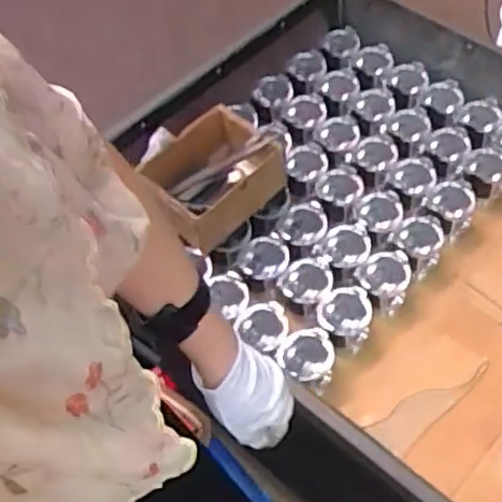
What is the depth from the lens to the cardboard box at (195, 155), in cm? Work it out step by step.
Edges: (179, 230), (281, 145)
Actual span parallel to the image plane: about 22.0 cm
Apparent span = sqrt((281 - 179)^2 + (230 - 145)^2) = 133 px
Focal length: about 690 px
Depth = focal length * actual span / apparent span = 690 * 22.0 / 133 = 114.1 cm
